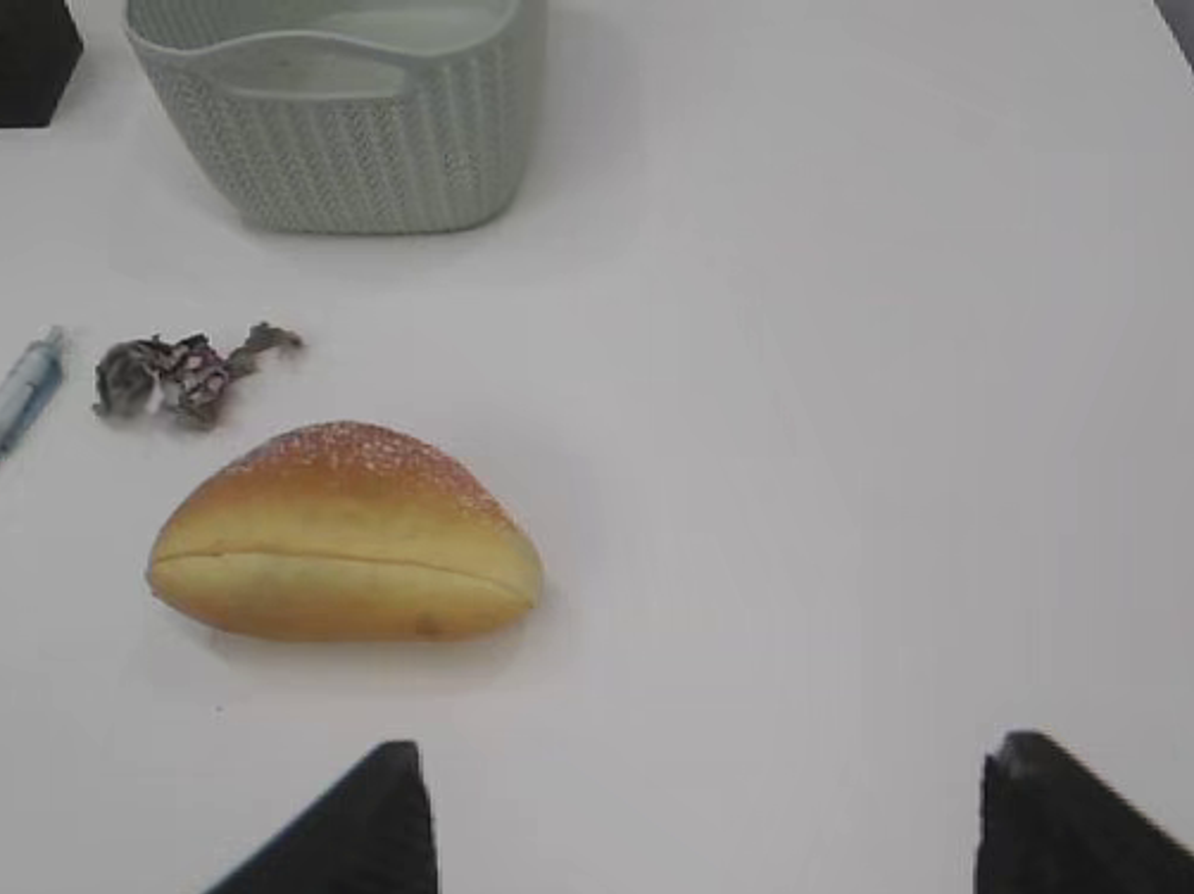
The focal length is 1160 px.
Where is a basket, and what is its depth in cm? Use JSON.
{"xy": [341, 117], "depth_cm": 44.1}
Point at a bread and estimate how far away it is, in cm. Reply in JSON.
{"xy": [346, 533], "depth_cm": 34.2}
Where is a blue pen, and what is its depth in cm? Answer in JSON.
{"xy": [34, 379], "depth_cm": 44.0}
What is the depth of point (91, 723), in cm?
36.4
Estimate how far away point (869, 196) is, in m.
0.53
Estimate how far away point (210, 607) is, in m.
0.35
